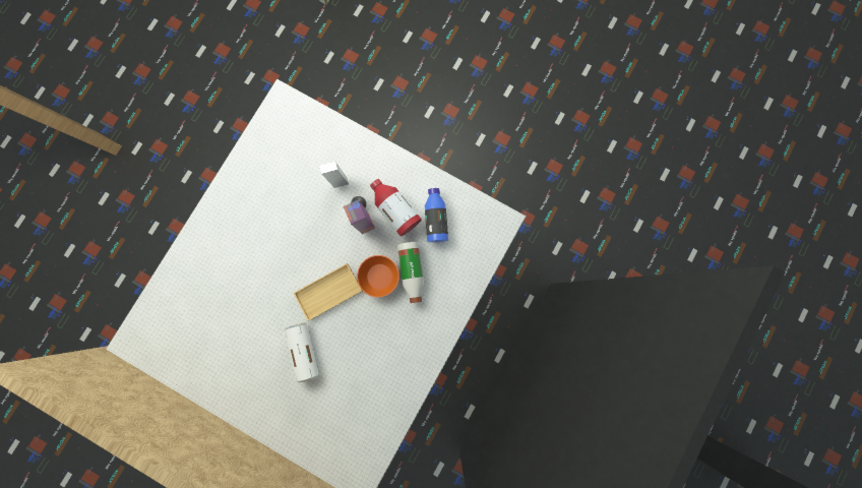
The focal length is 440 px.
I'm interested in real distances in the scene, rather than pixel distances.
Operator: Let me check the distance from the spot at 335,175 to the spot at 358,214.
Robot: 5 inches
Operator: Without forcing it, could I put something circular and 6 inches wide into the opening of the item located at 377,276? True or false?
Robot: false
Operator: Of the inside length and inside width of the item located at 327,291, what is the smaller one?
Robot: 3 inches
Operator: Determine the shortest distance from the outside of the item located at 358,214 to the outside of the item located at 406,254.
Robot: 3 inches
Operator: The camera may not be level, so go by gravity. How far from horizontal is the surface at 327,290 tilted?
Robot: 0 degrees
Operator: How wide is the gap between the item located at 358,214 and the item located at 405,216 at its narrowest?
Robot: 1 inch
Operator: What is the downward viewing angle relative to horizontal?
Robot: 84 degrees
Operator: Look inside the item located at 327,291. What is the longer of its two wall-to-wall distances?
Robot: 6 inches
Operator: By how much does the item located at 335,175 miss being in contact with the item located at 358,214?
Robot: 4 inches
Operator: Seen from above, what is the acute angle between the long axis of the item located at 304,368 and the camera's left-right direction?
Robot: 75 degrees
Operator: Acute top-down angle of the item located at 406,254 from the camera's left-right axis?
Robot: 82 degrees
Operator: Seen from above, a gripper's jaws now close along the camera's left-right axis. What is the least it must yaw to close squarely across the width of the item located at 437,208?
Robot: 5 degrees
